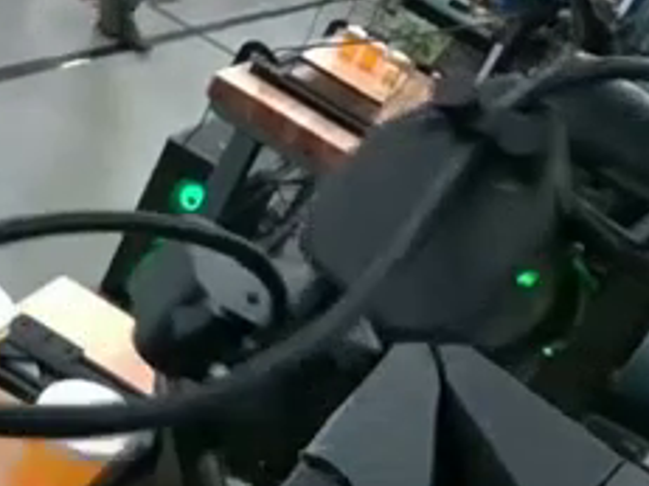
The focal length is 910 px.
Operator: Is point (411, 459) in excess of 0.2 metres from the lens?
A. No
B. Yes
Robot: A.
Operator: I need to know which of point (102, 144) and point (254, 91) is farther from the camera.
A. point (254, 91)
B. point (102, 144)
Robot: B.
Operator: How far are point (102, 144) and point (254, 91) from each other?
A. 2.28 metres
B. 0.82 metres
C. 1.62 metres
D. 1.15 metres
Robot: C.
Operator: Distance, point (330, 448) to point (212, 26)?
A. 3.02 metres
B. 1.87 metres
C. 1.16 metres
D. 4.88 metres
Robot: D.
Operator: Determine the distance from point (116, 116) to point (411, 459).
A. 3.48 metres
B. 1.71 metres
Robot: A.
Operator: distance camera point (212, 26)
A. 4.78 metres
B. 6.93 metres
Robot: A.
